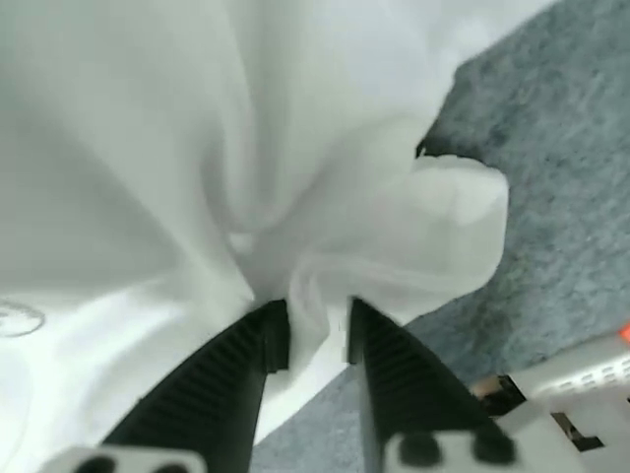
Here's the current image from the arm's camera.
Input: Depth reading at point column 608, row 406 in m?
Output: 0.216 m
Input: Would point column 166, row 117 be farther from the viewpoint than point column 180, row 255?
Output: nope
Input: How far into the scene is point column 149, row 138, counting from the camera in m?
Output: 0.119 m
